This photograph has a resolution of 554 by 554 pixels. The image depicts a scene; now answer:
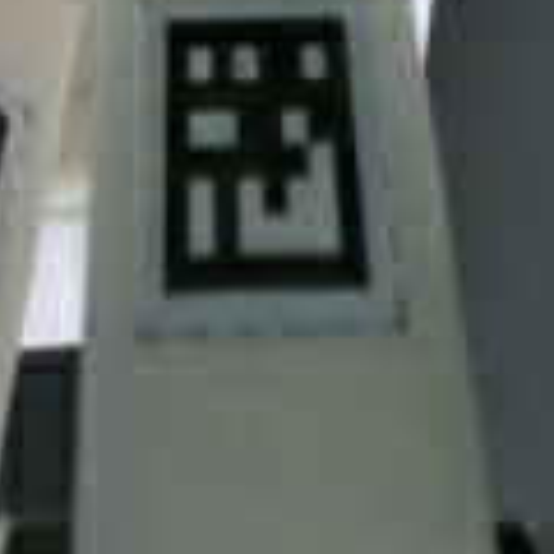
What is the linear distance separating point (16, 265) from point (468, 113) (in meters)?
0.122

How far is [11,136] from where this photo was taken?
0.112 metres

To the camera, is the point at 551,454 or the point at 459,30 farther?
the point at 551,454

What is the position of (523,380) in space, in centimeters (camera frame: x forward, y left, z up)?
(22.9, -7.4, -1.7)

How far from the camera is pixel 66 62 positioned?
0.404ft

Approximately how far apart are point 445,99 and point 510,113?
0.058ft

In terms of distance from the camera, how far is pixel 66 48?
0.124 m

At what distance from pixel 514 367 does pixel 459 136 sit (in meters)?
0.055

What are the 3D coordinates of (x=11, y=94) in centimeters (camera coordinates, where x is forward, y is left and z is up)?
(11.4, 4.3, 1.6)

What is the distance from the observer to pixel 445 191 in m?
0.198

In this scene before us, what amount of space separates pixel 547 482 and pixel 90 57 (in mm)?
169

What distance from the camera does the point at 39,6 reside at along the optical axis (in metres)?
0.122

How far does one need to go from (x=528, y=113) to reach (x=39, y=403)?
5.52 inches

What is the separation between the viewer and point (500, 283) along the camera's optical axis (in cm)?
21.3

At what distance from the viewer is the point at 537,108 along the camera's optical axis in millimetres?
192

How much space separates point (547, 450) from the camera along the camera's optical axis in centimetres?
24.3

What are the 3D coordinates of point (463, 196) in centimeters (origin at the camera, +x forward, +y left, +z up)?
(19.9, -5.0, 1.2)

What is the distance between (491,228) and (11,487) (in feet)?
0.477

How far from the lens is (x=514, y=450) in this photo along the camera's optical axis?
0.789ft

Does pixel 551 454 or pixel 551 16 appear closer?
pixel 551 16
